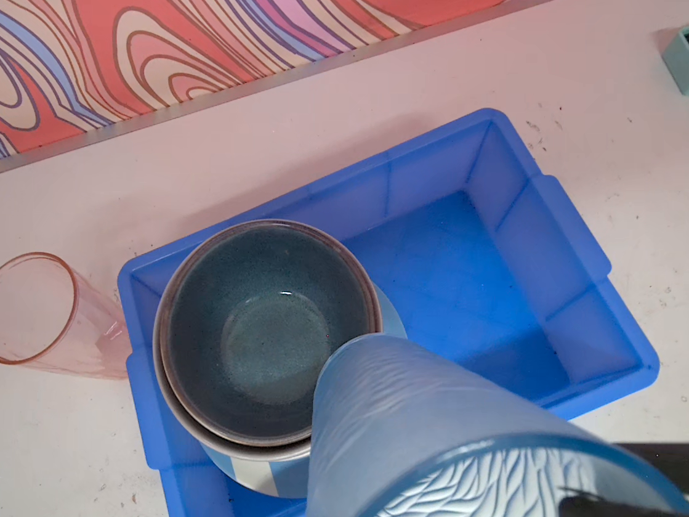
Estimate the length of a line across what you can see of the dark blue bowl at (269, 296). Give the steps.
True size ≈ 14.2 cm
Edge pixels: (196, 420), (324, 233)
Apparent size = √((324 - 196)² + (420 - 233)²) = 227 px
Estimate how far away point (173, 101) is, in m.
0.549
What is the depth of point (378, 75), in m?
0.507
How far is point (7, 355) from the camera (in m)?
0.314
